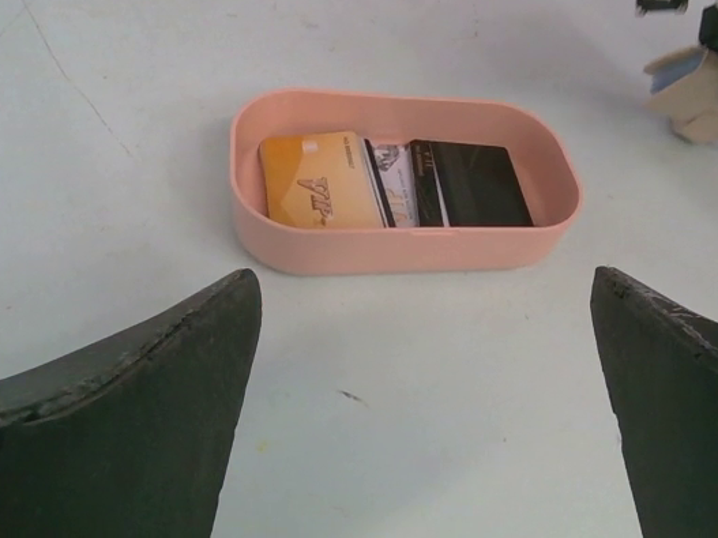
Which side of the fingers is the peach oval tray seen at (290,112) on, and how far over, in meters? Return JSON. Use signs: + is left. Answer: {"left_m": 0.079}
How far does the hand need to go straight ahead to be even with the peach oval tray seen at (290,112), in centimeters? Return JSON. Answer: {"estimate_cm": 17.6}
